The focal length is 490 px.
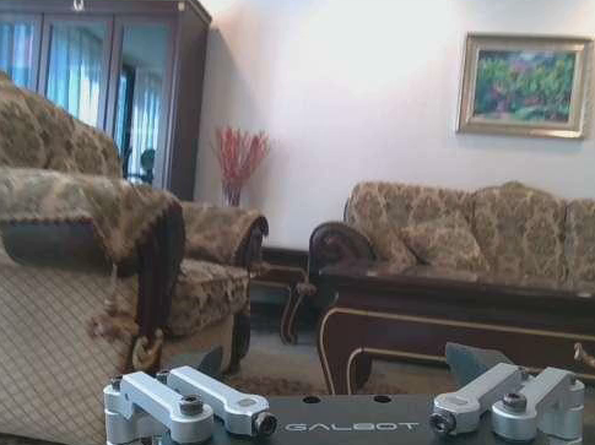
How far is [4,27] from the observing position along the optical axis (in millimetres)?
3268

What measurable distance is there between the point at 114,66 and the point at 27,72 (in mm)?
642

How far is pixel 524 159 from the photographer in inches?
117.50

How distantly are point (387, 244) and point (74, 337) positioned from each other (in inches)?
63.33

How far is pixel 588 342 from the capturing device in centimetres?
106.3

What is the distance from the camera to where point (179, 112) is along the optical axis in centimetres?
306.0

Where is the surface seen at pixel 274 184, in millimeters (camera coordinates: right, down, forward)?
(-156, -252, 3261)

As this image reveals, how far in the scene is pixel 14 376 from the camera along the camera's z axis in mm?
1085

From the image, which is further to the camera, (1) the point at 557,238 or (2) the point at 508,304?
(1) the point at 557,238

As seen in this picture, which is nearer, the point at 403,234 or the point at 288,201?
the point at 403,234

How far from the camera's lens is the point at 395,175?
122.88 inches

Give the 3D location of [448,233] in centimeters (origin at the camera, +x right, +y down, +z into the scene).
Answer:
(81.4, 6.1, 258.9)

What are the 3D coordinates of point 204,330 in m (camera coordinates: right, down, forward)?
(-0.290, 0.337, 1.497)

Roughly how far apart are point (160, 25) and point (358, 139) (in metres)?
1.423

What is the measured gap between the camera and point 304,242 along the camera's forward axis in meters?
3.166

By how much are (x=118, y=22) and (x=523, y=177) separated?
2706mm

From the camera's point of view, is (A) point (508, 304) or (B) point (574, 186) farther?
(B) point (574, 186)

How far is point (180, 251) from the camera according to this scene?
1.188 meters

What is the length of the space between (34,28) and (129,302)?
287.0 centimetres

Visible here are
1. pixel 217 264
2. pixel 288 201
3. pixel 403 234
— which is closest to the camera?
pixel 217 264

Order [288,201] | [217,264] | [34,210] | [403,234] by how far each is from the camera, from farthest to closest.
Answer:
[288,201]
[403,234]
[217,264]
[34,210]

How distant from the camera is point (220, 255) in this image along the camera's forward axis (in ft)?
5.726

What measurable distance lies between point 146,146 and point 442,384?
2220mm
